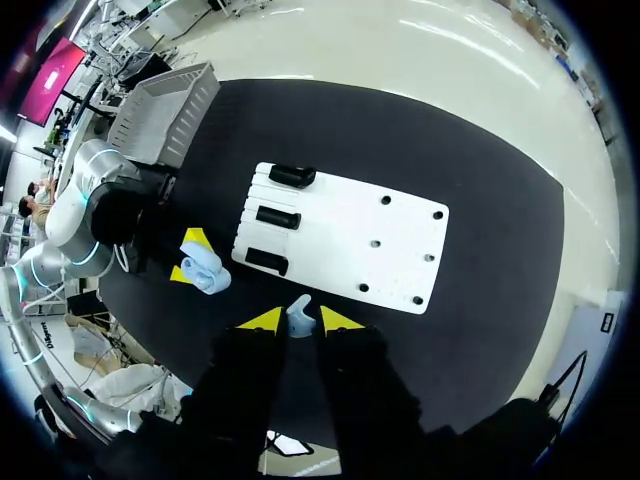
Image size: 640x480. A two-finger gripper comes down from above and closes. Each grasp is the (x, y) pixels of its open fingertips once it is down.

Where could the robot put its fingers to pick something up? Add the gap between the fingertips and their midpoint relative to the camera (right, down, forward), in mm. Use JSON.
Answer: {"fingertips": [[291, 195], [300, 165]], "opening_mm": 47, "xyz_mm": [-17, -76, 293]}

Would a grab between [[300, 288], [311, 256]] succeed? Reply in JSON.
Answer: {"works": false, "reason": "misses"}

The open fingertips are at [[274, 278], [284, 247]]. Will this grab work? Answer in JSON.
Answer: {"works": true}

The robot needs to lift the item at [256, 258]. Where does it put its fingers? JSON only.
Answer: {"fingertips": [[268, 274], [275, 245]]}

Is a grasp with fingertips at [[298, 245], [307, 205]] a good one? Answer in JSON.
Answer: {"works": true}

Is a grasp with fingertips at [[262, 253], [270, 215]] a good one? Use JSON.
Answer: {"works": false, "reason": "finger_hits_object"}

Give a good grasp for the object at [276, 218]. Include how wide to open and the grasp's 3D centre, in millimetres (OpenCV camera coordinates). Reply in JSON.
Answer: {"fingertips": [[279, 234], [287, 205]], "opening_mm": 42, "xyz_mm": [-34, -19, 291]}

